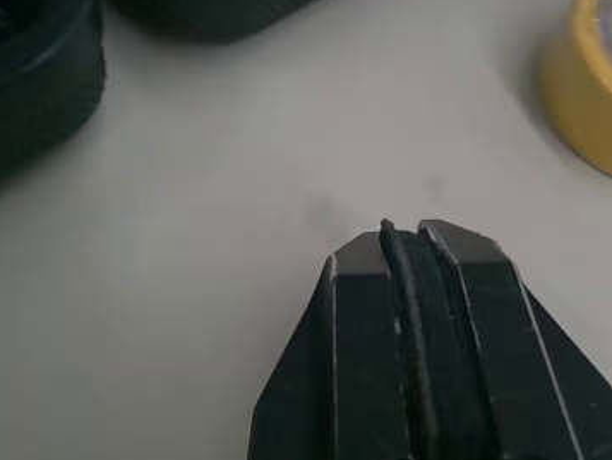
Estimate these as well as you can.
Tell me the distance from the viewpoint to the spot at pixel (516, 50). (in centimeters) 15.4 centimetres
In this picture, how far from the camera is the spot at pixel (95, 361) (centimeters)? 11.3 centimetres
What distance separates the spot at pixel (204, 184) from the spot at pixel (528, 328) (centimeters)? 7.9 centimetres
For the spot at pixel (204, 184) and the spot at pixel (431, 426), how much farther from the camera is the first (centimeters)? 7.2 centimetres
